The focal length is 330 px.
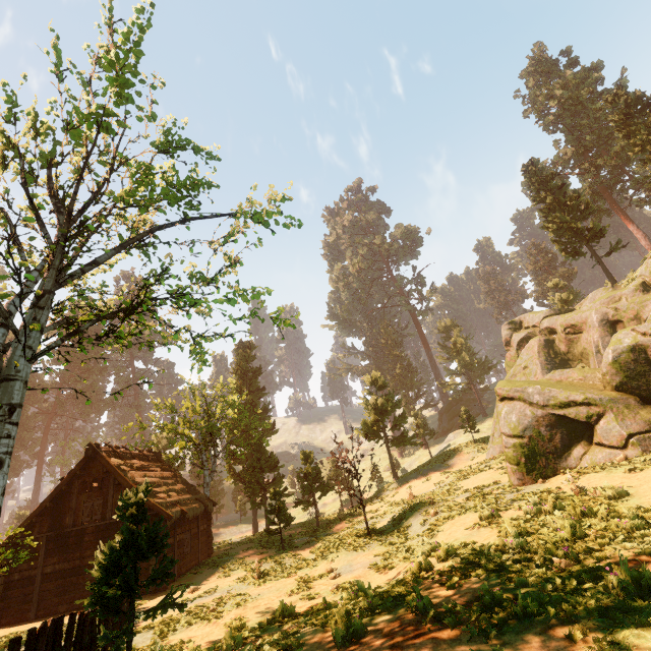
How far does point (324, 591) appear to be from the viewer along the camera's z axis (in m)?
11.9

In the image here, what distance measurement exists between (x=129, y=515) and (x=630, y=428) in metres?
17.8

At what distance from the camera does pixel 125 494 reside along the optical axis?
771cm

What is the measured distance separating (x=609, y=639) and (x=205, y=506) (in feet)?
80.7

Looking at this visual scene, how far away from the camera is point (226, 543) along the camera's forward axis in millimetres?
27875

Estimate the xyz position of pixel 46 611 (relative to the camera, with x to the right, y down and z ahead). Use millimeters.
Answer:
(-14020, 14377, 16344)

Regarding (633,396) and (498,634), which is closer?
(498,634)

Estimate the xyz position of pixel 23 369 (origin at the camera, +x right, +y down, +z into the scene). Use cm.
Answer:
(-748, 110, 808)

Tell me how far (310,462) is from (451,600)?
2411 cm

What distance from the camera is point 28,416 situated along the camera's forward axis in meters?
55.1

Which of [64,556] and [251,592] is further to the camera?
[64,556]

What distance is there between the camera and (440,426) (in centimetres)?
5984

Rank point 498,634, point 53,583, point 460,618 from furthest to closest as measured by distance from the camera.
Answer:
point 53,583, point 460,618, point 498,634

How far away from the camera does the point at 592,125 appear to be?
140ft

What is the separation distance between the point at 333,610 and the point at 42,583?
18042mm

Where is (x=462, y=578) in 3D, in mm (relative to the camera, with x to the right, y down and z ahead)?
(3134, 5791, 7457)

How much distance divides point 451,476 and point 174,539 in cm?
1955

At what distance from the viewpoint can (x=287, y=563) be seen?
680 inches

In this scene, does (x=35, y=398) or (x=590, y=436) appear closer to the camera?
(x=590, y=436)

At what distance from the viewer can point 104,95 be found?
24.8 feet

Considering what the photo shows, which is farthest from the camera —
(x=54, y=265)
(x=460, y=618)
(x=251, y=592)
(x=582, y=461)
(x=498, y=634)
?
(x=582, y=461)

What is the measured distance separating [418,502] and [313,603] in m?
9.81

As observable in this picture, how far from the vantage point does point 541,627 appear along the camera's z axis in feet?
16.1
